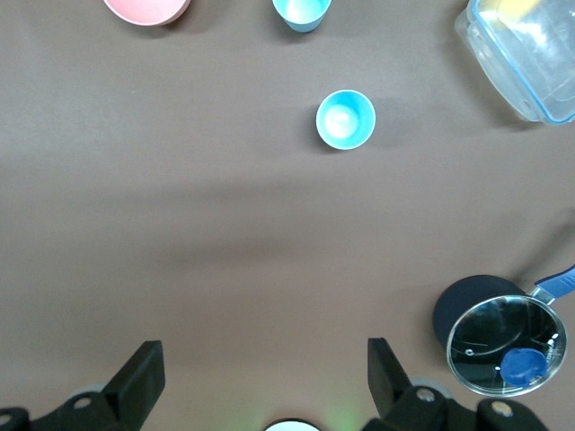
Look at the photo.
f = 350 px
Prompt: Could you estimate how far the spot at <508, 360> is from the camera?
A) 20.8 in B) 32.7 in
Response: A)

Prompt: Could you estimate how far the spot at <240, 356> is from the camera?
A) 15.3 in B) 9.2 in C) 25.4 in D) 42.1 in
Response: C)

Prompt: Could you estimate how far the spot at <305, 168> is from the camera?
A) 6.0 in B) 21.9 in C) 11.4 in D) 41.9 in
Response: B)

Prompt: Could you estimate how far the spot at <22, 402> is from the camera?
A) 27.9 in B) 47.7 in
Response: A)

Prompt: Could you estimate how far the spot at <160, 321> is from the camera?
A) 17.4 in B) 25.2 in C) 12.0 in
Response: B)

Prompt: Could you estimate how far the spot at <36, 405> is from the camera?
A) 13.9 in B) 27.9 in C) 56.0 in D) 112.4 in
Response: B)

